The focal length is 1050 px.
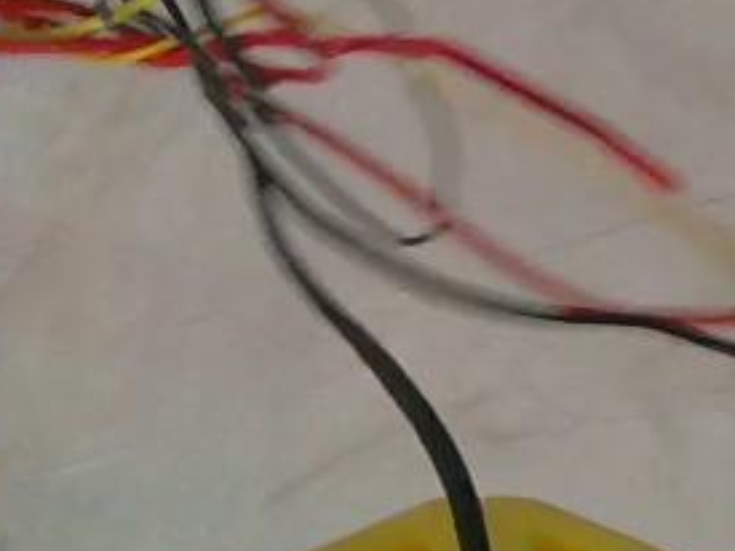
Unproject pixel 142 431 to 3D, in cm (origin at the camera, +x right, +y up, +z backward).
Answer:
(-8.9, -6.1, -43.9)

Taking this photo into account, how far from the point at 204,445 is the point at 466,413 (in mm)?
133

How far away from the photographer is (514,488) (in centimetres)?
28.5

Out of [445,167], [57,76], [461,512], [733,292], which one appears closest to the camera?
[461,512]

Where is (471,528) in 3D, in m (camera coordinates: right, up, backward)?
(0.008, -0.019, -0.083)

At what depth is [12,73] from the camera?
0.686 meters

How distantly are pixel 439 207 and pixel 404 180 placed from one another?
23 millimetres

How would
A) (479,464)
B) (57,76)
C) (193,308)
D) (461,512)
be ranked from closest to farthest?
1. (461,512)
2. (479,464)
3. (193,308)
4. (57,76)

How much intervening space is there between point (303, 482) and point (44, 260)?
265 mm

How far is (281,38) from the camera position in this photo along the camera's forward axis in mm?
442

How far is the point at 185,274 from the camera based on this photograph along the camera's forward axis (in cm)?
44.8

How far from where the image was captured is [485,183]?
1.062 feet

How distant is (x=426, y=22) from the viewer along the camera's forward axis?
0.368m

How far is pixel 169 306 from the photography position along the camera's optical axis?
44.9 centimetres

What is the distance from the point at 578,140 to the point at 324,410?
0.409 ft

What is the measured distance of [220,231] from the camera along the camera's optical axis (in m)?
0.436

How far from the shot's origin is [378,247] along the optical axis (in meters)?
0.356

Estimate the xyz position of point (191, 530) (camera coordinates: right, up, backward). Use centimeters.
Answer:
(-6.2, -9.0, -39.5)

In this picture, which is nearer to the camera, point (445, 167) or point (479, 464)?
point (479, 464)

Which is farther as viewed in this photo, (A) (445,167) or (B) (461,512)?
(A) (445,167)

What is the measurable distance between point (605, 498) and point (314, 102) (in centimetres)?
20.7

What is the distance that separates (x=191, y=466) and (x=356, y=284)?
10.3 centimetres

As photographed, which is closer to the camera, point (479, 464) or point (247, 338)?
point (479, 464)
